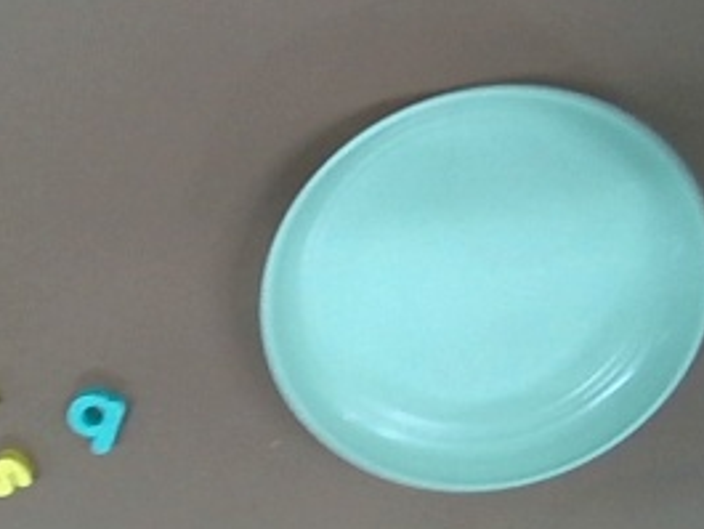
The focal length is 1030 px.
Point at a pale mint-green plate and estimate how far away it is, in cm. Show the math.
Pixel: (487, 296)
Edges: (281, 392), (695, 185)
Apparent span = sqrt((695 - 281)^2 + (392 - 185)^2) = 463 px
Actual span ≈ 19.8 cm
Depth = focal length * actual span / apparent span = 1030 * 19.8 / 463 = 44.0 cm
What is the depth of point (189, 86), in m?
0.429
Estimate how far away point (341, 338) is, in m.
0.474
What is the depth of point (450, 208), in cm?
45.1
